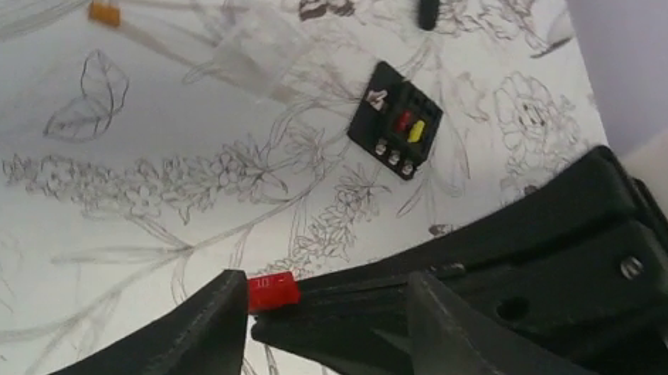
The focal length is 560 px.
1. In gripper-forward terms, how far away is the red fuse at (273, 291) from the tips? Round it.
1 centimeter forward.
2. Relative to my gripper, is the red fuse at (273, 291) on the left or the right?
That's left.
